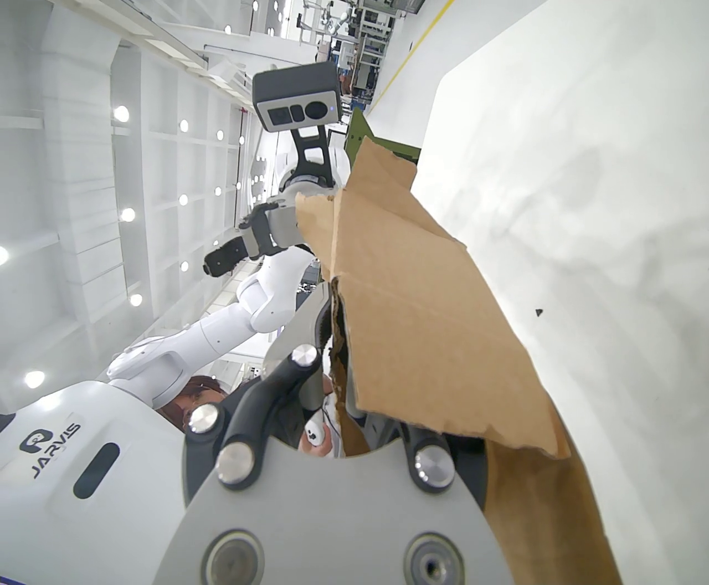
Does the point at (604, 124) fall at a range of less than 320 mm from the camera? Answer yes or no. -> Yes
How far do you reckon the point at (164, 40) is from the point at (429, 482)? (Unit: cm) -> Roughly 550 cm
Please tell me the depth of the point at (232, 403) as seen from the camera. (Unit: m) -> Roughly 0.08 m
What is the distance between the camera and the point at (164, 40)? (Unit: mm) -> Roughly 3425 mm
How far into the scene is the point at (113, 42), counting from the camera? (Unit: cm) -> Roughly 331 cm
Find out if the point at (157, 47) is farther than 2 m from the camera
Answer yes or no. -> Yes
